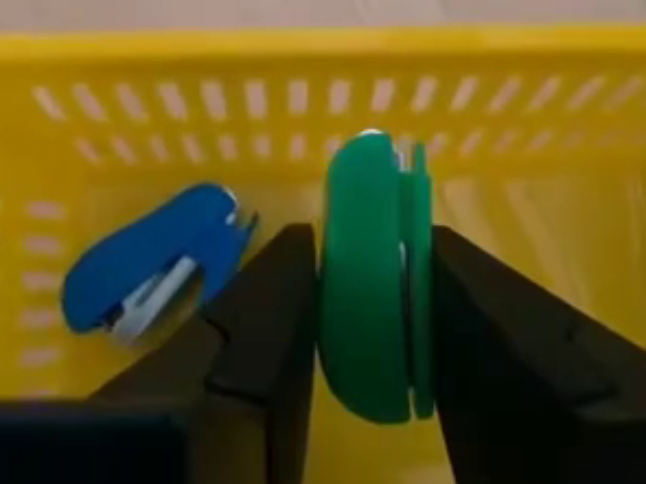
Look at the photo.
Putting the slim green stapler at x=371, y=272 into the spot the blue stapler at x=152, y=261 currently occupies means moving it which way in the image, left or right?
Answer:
left
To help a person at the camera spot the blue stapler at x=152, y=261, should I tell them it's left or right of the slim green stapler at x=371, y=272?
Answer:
left
